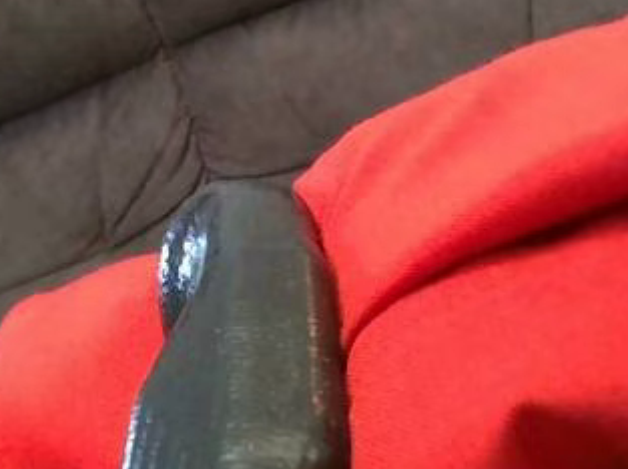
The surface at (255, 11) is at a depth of 91.9cm.
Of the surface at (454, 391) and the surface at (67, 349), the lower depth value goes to the surface at (454, 391).
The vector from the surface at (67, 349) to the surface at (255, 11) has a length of 86.2cm.
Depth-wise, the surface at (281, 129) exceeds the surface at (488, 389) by 87.9cm.
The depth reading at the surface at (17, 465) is 9.1cm.
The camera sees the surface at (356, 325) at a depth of 6.5cm.
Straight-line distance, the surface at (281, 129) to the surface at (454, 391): 89.0cm.
